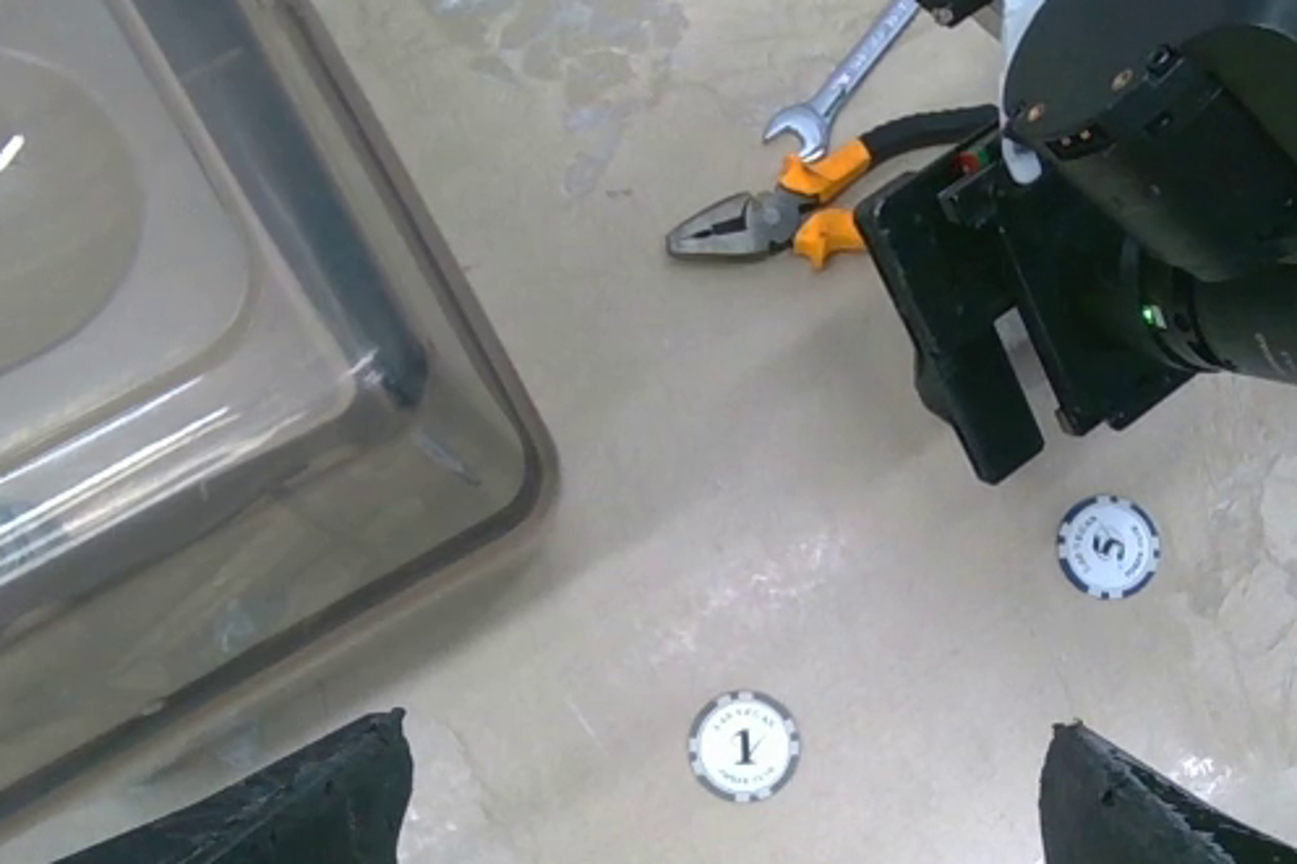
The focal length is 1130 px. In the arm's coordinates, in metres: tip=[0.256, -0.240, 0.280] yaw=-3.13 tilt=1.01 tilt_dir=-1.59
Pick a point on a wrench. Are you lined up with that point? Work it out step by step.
Wrench: pixel (839, 92)
Going straight down, the gripper lands at: (716, 748)
Error right in the image ≈ 0.043 m
Error up in the image ≈ 0.258 m
Image right, in the arm's axes = (cos(yaw), sin(yaw)) = (cos(-3.13), sin(-3.13)) = (-1.000, -0.012)
Image up, in the arm's axes = (-sin(yaw), cos(yaw)) = (0.012, -1.000)
Move = error right · image right + error up · image up = 0.043 · (-1.000, -0.012) + 0.258 · (0.012, -1.000) = (-0.040, -0.259) m
New position = tip + move = (0.256, -0.240) + (-0.040, -0.259) = (0.216, -0.499) m
Distance to move = √((-0.040)² + (-0.259)²) = 0.262 m
Lined up (within 0.02 m)? 0.262 ≥ 0.02, so no
